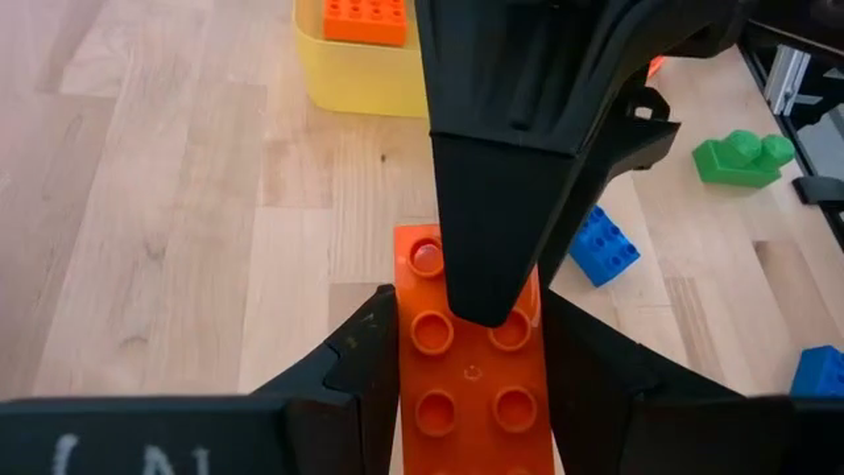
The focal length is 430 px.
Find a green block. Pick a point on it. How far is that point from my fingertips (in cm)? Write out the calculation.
Where the fingertips would meet: pixel (465, 316), depth ≈ 11.0 cm
Green block: pixel (740, 160), depth ≈ 33.8 cm
Ahead = object depth − fingertip depth = 33.8 − 11.0 = 22.8 cm
Right of the fingertips ≈ 24.1 cm
Down from the fingertips ≈ -8.4 cm
Distance = √(ahead² + right² + down²) = √(22.8² + 24.1² + (-8.4)²) = 34.2 cm
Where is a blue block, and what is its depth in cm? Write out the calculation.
Pixel: (602, 251)
Edge pixels: (578, 265), (618, 230)
Size in the image = √((618 − 578)² + (265 − 230)²) = 53 px
True size ≈ 3.5 cm
Distance = focal length × true size ÷ size in the image = 430 × 3.5 ÷ 53 = 28.4 cm
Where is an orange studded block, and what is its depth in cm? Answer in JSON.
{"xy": [359, 27], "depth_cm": 32.1}
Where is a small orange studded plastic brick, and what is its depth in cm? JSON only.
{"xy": [476, 428], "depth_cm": 8.9}
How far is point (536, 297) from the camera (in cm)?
9.6
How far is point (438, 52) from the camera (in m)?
0.079
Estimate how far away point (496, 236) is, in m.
0.080
